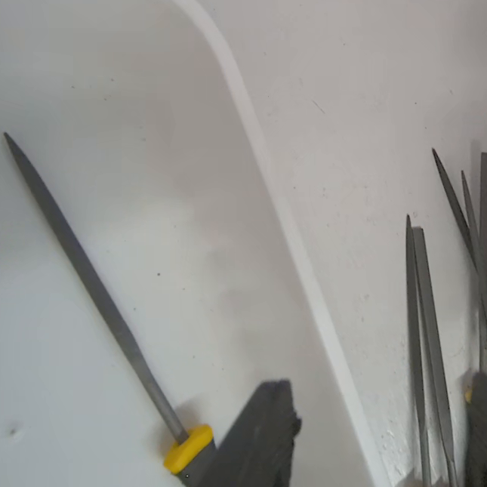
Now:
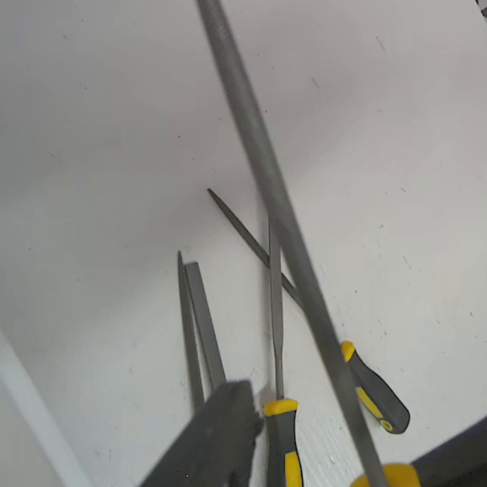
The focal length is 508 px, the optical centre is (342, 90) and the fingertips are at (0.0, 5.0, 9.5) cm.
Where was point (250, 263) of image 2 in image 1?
[457, 242]
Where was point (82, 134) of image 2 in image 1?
[335, 85]
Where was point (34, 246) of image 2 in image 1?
[294, 183]
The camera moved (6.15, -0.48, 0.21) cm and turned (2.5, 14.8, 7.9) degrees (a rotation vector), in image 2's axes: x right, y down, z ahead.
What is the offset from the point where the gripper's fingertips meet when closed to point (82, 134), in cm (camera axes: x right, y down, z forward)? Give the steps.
Same point in image 1: (335, 85)
Lens distortion: small
Corrected for the turn = (335, 85) rotated by (-2.5, -14.8, -7.9) degrees = (202, 118)
Parallax in x = 202 - 82 = 120 px
Pixels from centre = 202 - 342 = -140 px
Depth = (focal length * move right - pixels from centre * move ahead) / parallax = (508 * 6.15 - (-140) * 0.21) / 120 = (3124.2 - (-29.4)) / 120 = 3153.6 / 120 = 26.3 cm
Right of the camera ~ -13.6 cm
Down from the camera ~ 2.1 cm
Offset = (right, down, depth) - fingertips = (-13.6, 2.1, 26.3) - (0.0, 5.0, 9.5) = (-13.6, -2.9, 16.8) cm
Between the fingers? no
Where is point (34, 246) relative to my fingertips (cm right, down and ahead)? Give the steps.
Same point in image 1: (294, 183)
Lens distortion: small
Corrected for the turn = (294, 183) rotated by (-2.5, -14.8, -7.9) degrees = (171, 228)
Parallax in x = 171 - 34 = 137 px
Pixels from centre = 171 - 342 = -171 px
Depth = (focal length * move right - pixels from centre * move ahead) / parallax = (508 * 6.15 - (-171) * 0.21) / 137 = (3124.2 - (-35.91)) / 137 = 3160.11 / 137 = 23.1 cm
Right of the camera ~ -14.1 cm
Down from the camera ~ 6.7 cm
Offset = (right, down, depth) - fingertips = (-14.1, 6.7, 23.1) - (0.0, 5.0, 9.5) = (-14.1, 1.7, 13.6) cm
Between the fingers? no
